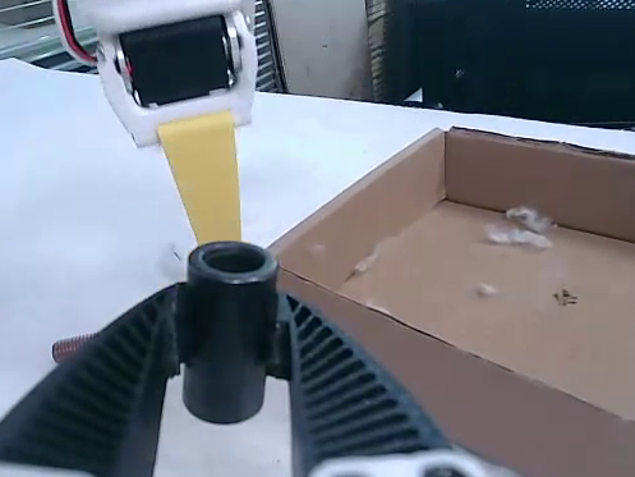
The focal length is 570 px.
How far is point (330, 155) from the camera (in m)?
0.399
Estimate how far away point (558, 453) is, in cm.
15.9
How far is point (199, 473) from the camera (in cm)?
18.3
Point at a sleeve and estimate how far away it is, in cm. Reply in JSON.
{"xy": [230, 353], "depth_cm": 12.1}
